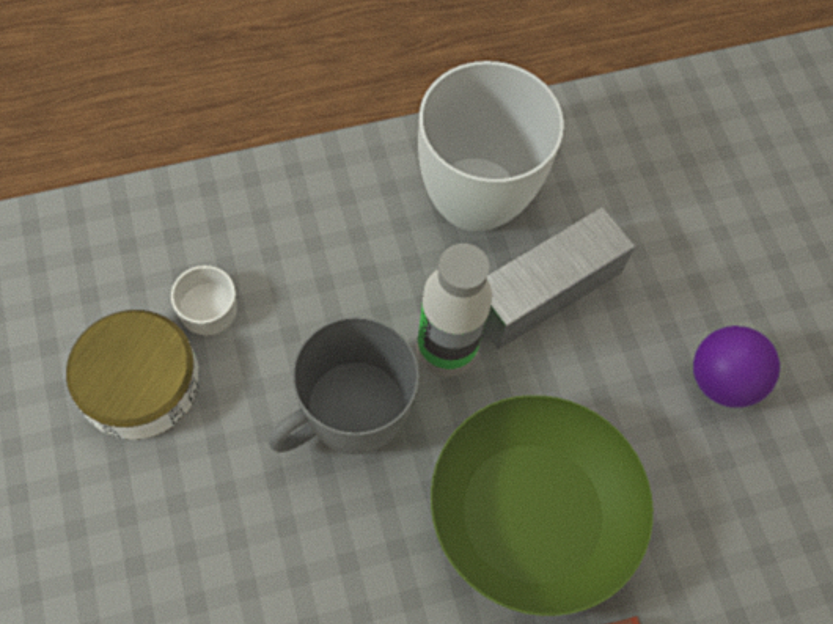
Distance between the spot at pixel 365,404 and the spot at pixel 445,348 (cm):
7.5
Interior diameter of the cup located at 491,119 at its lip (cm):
9.4
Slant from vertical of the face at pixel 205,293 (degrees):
89
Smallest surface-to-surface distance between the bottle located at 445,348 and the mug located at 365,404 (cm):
1.7
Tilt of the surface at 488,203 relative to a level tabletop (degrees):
86
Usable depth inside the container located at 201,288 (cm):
2.3
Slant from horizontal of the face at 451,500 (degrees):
43
